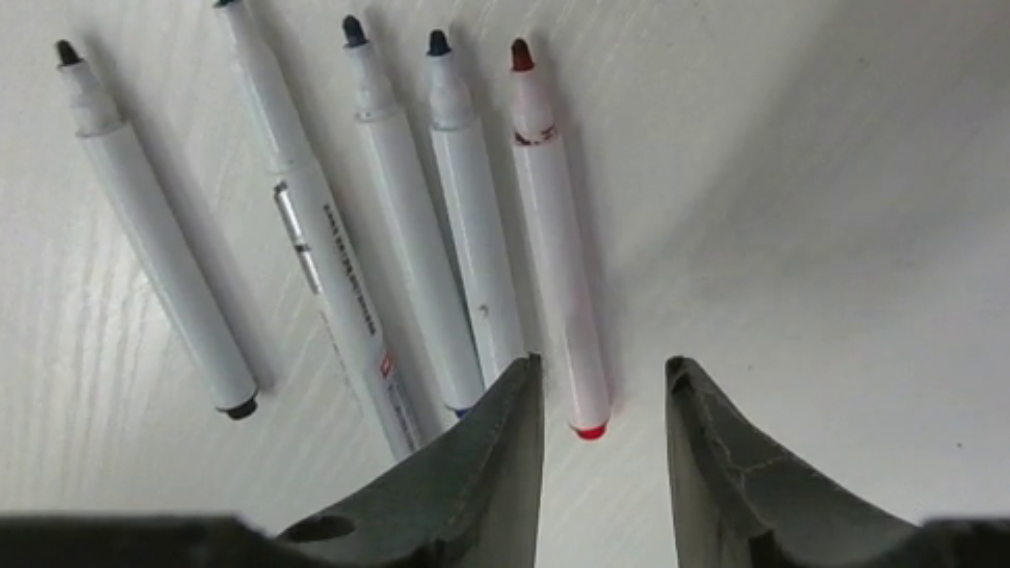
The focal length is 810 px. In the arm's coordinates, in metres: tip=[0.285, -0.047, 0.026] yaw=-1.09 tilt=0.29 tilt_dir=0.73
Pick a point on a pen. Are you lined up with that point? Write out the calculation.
Pen: pixel (104, 132)
Where the gripper would land: (612, 309)
Gap right in the image ≈ -0.091 m
Gap up in the image ≈ 0.037 m
Image right, in the arm's axes = (cos(yaw), sin(yaw)) = (cos(-1.09), sin(-1.09)) = (0.462, -0.887)
Image up, in the arm's axes = (-sin(yaw), cos(yaw)) = (0.887, 0.462)
Move = gap right * image right + gap up * image up = -0.091 * (0.462, -0.887) + 0.037 * (0.887, 0.462) = (-0.009, 0.098) m
New position = tip + move = (0.285, -0.047) + (-0.009, 0.098) = (0.276, 0.051) m
Distance to move = sqrt((-0.009)^2 + 0.098^2) = 0.098 m
Lined up (within 0.02 m)? 0.098 >= 0.02, so no
